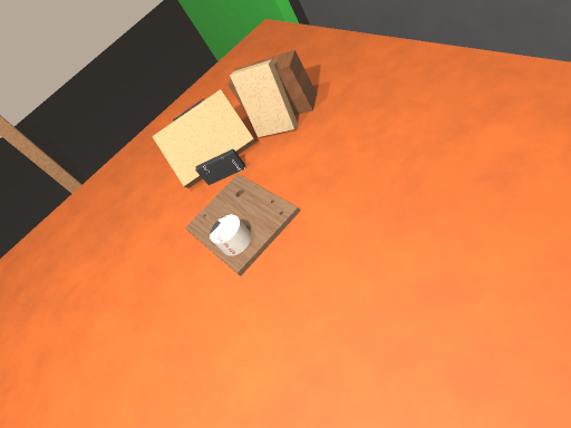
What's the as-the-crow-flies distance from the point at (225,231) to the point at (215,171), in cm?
15.8
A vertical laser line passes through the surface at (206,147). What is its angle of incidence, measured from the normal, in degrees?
40
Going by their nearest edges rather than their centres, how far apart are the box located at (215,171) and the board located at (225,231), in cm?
1.3
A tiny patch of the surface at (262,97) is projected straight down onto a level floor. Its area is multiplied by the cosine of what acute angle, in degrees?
74
